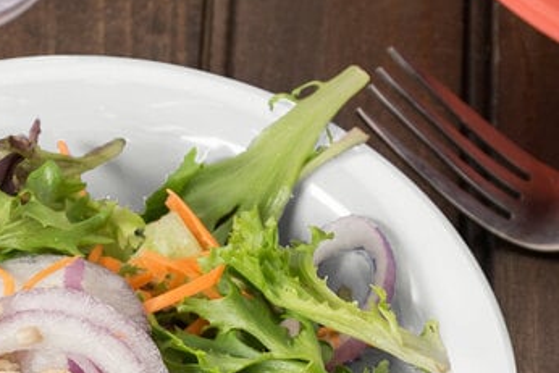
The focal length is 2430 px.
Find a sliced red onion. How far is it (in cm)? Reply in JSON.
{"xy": [94, 357], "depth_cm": 50.1}
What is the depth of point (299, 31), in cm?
62.6
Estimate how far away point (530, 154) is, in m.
0.608
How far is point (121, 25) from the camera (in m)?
0.628
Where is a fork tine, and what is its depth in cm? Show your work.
Position in the image: (443, 183)
Opposite edges: (357, 113), (514, 239)
Size in the image = √((514 − 357)² + (239 − 113)²) = 201 px
Physical size ≈ 4.9 cm
Distance from the camera = focal length × physical size ÷ size in the image = 2430 × 4.9 ÷ 201 = 59.2 cm
